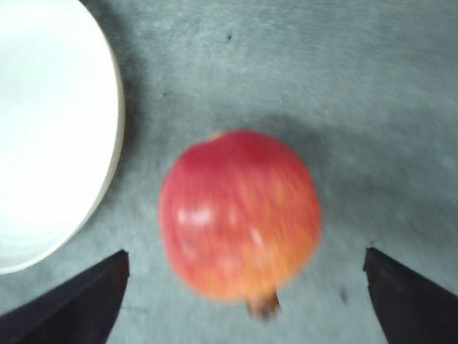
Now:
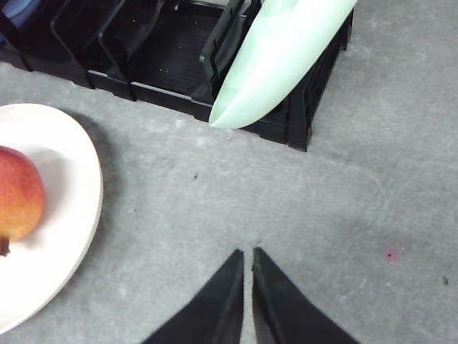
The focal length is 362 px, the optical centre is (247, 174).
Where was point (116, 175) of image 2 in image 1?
[132, 55]
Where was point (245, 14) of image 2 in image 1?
out of view
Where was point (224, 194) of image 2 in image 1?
[270, 54]
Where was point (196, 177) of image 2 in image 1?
[230, 37]
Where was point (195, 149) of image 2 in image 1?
[221, 0]
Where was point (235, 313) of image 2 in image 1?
on the gripper
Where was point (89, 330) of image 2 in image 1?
[146, 235]
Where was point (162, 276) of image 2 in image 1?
hidden
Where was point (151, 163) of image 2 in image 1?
[170, 31]
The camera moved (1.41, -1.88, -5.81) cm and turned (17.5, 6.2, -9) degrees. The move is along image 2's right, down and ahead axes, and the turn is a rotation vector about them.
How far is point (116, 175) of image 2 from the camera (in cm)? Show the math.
In image 1: (132, 55)
Lens distortion: small
Corrected for the turn = (132, 55) rotated by (-17.5, -6.2, 9) degrees = (107, 148)
Disparity in y = 148 - 175 = -27 px
Pixels from centre = 148 - 174 = -26 px
Depth = (focal length · move down - pixels from centre · move ahead) / disparity = (362 · (-1.88) - (-26) · (-5.81)) / (-27) = (-680.56 - 151.06) / (-27) = -831.62 / (-27) = 30.8 cm
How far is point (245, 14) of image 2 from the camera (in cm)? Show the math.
In image 1: out of view, so can't triangulate
Depth by eye ≈ 30.7 cm
